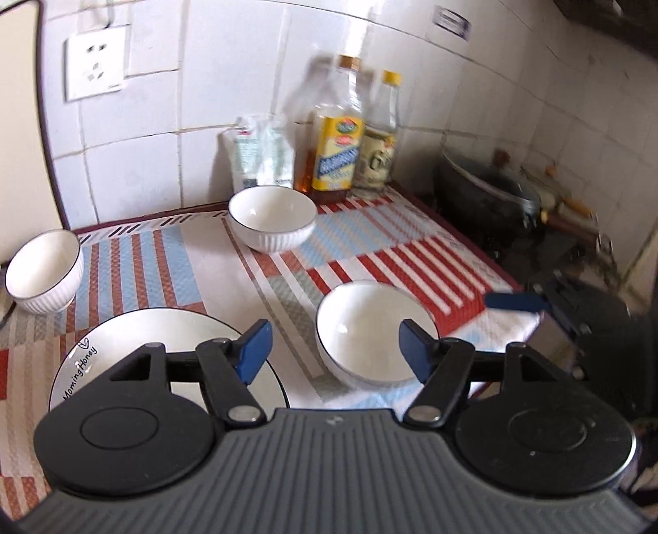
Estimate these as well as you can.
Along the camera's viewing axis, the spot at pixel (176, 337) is 247 mm out.
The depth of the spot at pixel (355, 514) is 35 mm.
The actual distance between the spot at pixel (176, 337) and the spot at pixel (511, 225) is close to 598 mm.
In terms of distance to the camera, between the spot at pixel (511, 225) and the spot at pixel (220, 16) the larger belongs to the spot at pixel (511, 225).
